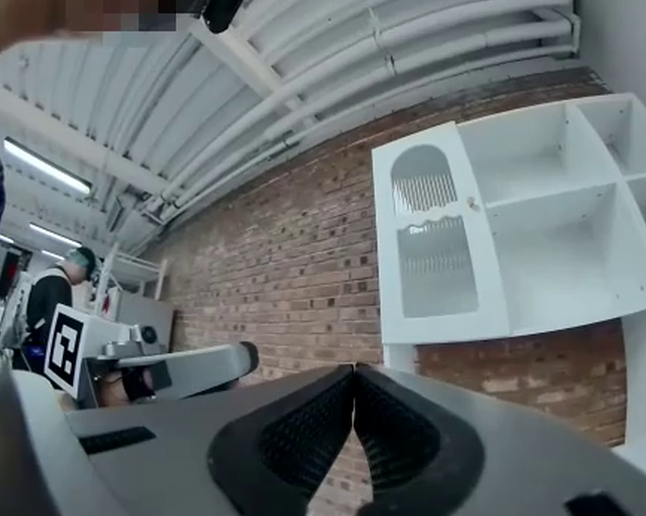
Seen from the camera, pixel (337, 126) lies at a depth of 131 centimetres.
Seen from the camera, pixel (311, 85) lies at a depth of 104 centimetres.
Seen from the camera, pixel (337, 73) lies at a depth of 102 centimetres.
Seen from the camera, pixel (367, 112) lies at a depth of 120 centimetres.
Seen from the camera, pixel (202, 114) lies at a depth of 159 centimetres.
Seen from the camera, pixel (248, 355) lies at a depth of 16 centimetres.
